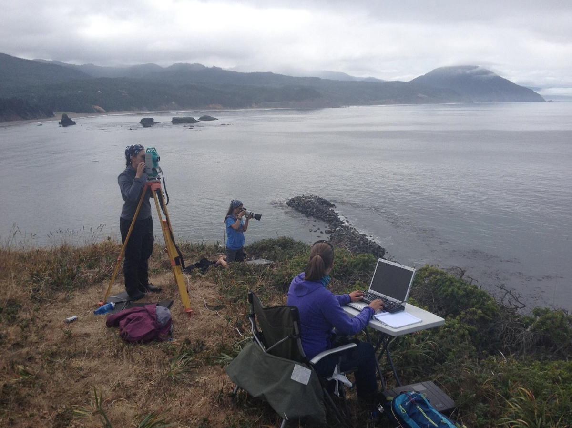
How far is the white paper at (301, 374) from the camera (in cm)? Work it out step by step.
Edges: (292, 371), (310, 377)
True span ≈ 13.6 cm
Span in the image = √((310 - 292)² + (377 - 371)²) = 19 px
Focal length ≈ 410 px
Distance = focal length · true span / span in the image = 410 · 13.6 / 19 = 293.5 cm
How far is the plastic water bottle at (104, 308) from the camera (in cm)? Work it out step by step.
Edges: (93, 313), (114, 304)
True span ≈ 29.4 cm
Span in the image = √((114 - 93)² + (313 - 304)²) = 23 px
Distance = focal length · true span / span in the image = 410 · 29.4 / 23 = 524.1 cm
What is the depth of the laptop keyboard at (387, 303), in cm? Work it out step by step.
Edges: (363, 292), (404, 308)
True span ≈ 39.8 cm
Span in the image = √((404 - 363)² + (308 - 292)²) = 44 px
Distance = focal length · true span / span in the image = 410 · 39.8 / 44 = 370.9 cm
